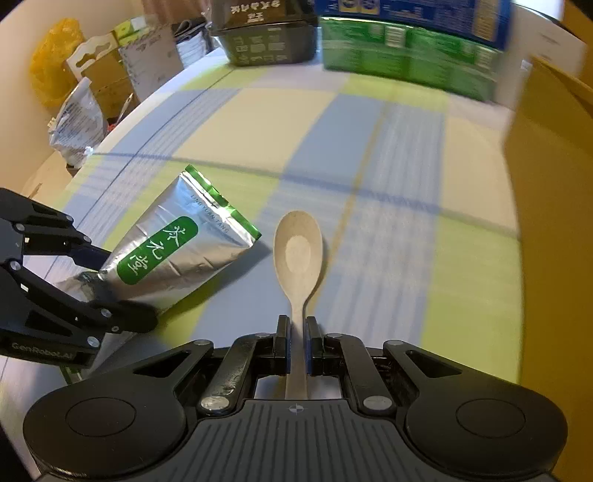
Query: what depth is the checked tablecloth @ <389, 185> at
Report lengths in inches. Reply in plain English.
Result: The distance from the camera to the checked tablecloth @ <389, 185> is 9 inches.
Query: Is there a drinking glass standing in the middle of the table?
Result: No, there is no drinking glass in the middle of the table.
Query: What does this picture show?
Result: Black robot grippers hold a pale wooden-looking spoon and a silver and green packet over a table with a checked cloth, with boxes and other packages around it.
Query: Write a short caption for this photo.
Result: Robot grippers holding a spoon and a silver packet
Query: Where along the depth axis is the spot at <447, 124>, counting from the camera (inches)? Reply in plain English.
Result: Along the camera's viewing axis, the spot at <447, 124> is 11 inches out.
